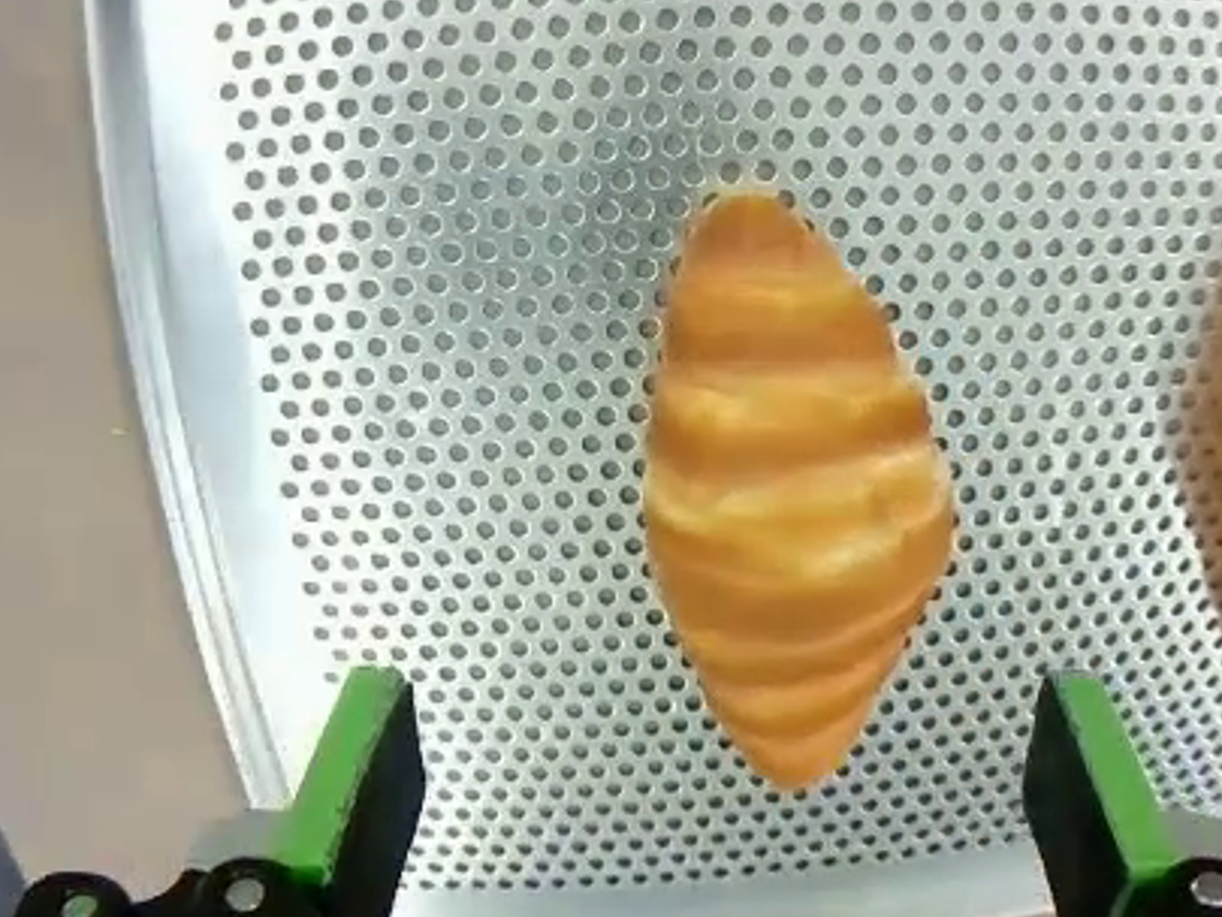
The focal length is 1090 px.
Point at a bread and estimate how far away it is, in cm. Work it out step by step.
Location: (798, 478)
Edge pixels: (646, 531), (929, 436)
Size in the image = sqrt((929 - 646)**2 + (531 - 436)**2) = 299 px
Real size ~ 6.4 cm
Depth = focal length * real size / size in the image = 1090 * 6.4 / 299 = 23.3 cm
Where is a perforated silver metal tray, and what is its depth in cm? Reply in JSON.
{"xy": [423, 95], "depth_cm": 23.2}
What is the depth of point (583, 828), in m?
0.296
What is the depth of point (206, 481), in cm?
25.4
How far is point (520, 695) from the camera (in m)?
0.281
